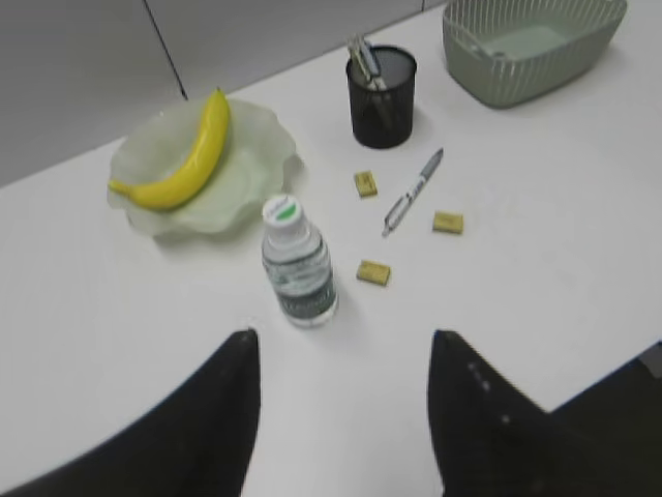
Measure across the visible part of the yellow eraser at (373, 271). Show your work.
Real span ≈ 3.1 cm
Opposite edges: (359, 268), (388, 276)
Span in pixels = sqrt((388 - 359)^2 + (276 - 268)^2) = 30 px
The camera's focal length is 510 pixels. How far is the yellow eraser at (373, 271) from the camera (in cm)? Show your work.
Distance = focal length * real span / span in pixels = 510 * 3.1 / 30 = 52.7 cm
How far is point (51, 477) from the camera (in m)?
0.064
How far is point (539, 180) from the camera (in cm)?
58.9
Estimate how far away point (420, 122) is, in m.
0.664
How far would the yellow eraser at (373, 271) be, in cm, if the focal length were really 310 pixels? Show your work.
Distance = focal length * real span / span in pixels = 310 * 3.1 / 30 = 32.0 cm
